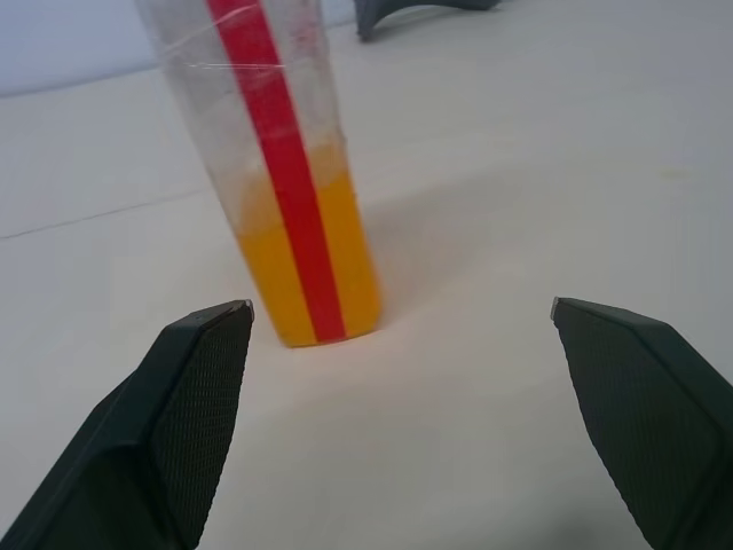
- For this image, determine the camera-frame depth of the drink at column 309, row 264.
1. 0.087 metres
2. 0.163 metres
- 2
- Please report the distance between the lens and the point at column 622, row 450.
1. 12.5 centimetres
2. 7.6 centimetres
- 2
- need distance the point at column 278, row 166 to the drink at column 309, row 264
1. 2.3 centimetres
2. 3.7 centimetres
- 2
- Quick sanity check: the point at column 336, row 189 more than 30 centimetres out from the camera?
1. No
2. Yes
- 1
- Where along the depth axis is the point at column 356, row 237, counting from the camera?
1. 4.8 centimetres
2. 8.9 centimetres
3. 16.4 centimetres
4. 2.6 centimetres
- 3
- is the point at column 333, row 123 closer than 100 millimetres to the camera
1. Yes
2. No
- 2
